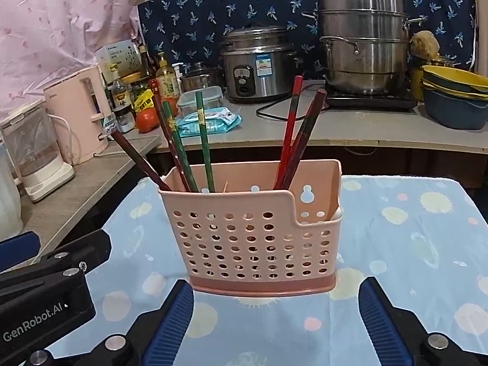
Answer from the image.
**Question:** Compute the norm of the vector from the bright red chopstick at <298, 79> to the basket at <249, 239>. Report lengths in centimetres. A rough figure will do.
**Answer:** About 17 cm.

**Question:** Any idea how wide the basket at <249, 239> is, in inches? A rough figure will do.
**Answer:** About 7 in.

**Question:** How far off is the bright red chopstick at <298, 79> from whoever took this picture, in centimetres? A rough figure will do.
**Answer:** About 27 cm.

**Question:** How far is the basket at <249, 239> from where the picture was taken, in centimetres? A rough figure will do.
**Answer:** About 29 cm.

